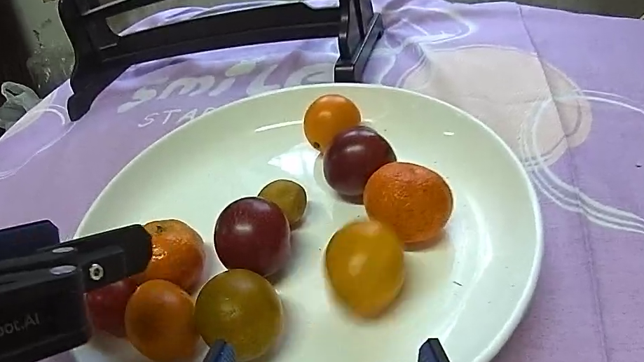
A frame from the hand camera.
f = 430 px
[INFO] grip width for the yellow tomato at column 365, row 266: 0.035 meters
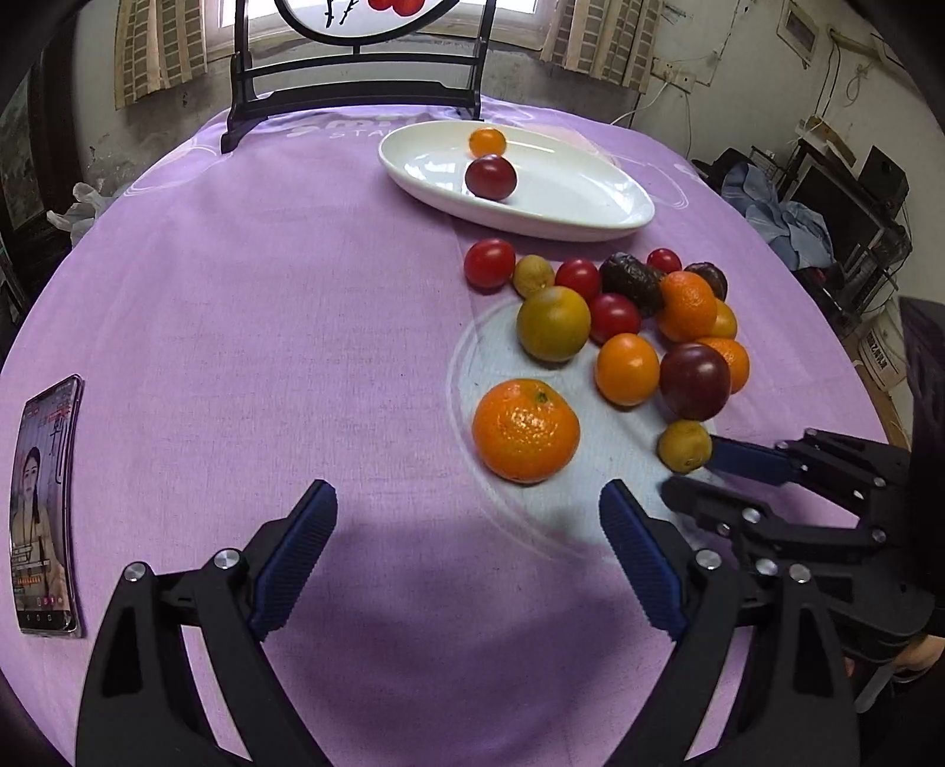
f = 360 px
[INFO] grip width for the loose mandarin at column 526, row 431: 0.042 meters
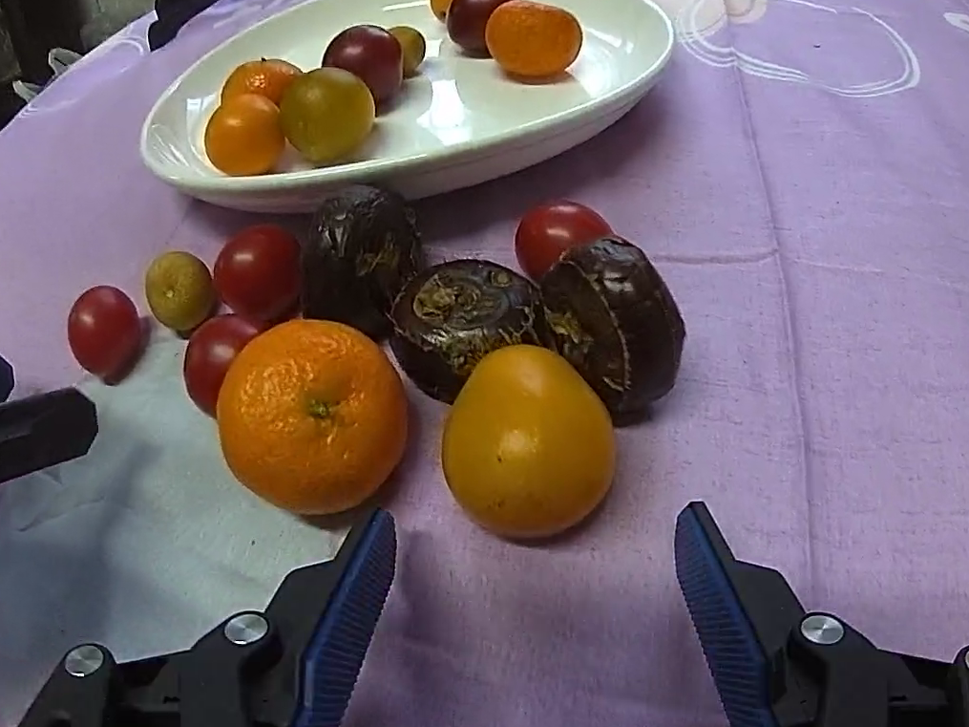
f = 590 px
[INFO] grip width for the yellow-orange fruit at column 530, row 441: 0.038 meters
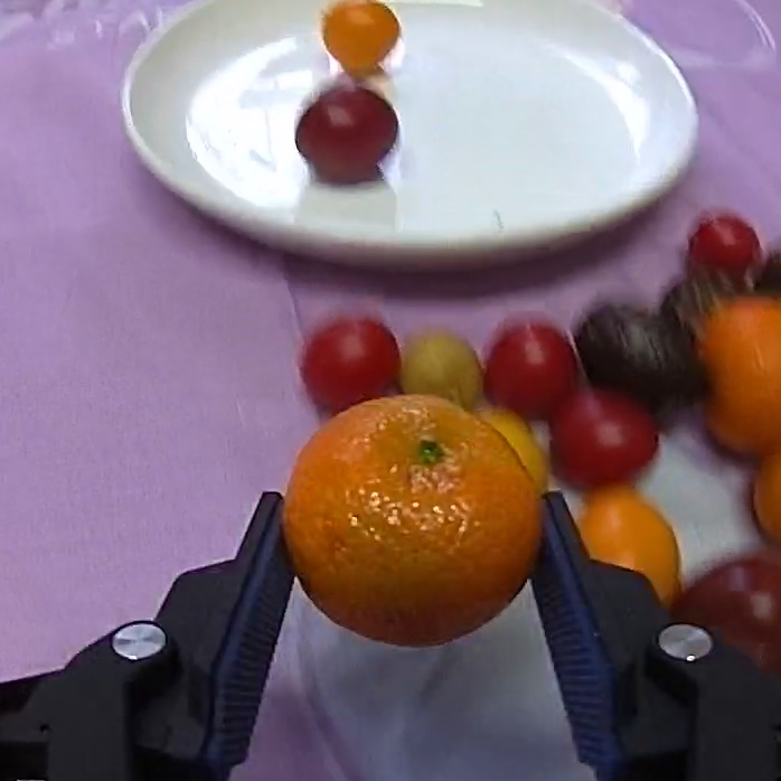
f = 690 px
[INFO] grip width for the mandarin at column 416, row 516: 0.041 meters
